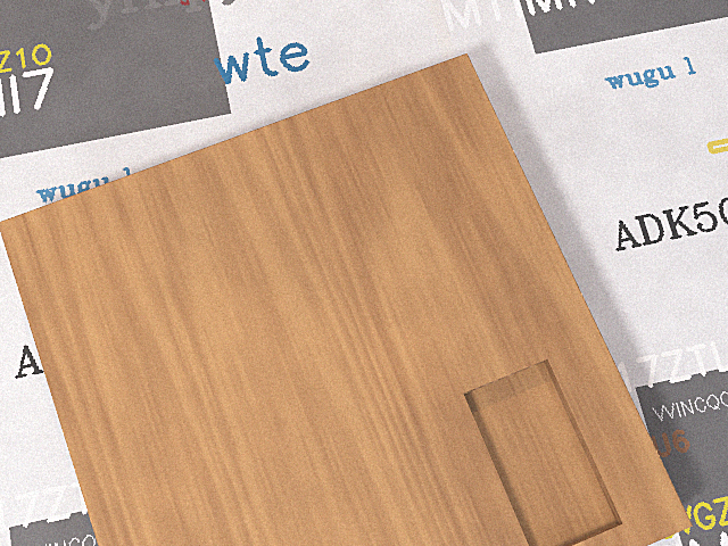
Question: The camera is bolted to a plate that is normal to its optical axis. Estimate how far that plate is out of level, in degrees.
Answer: 15

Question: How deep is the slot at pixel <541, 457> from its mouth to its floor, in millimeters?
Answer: 7

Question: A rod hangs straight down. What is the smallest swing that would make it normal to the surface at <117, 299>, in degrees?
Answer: 0

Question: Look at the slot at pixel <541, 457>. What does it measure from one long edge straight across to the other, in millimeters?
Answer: 34

